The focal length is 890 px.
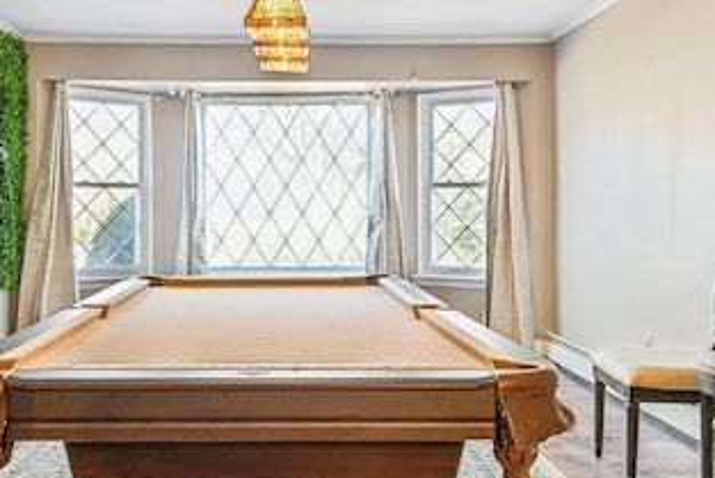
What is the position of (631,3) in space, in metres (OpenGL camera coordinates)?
(1.47, 1.27, -4.88)

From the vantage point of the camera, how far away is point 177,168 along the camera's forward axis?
6456 mm

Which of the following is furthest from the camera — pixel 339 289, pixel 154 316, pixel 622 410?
pixel 622 410

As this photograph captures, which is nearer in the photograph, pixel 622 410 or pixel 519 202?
pixel 622 410

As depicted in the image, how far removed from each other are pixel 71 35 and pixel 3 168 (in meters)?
1.04

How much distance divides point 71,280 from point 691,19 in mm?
4139

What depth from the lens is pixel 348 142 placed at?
22.0 ft

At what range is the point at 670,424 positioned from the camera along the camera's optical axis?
449 cm

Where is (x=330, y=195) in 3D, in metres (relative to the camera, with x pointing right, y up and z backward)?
(-0.21, 0.33, -6.74)

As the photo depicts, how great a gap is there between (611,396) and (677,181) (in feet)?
4.50

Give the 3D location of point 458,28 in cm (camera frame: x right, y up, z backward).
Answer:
(66, 139, -591)

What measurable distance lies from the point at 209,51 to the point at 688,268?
340 centimetres

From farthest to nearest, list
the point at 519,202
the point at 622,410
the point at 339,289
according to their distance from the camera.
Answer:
the point at 519,202 → the point at 622,410 → the point at 339,289

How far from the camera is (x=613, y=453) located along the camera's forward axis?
158 inches

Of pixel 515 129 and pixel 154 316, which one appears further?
pixel 515 129

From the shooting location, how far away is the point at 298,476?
1755 millimetres

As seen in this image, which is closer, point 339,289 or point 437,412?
point 437,412

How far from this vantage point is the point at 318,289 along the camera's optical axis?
11.4ft

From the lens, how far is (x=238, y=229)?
6.69 m

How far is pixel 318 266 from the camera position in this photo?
6737mm

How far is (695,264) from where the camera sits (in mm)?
4194

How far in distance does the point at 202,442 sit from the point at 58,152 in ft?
15.5

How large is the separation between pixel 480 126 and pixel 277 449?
508 centimetres
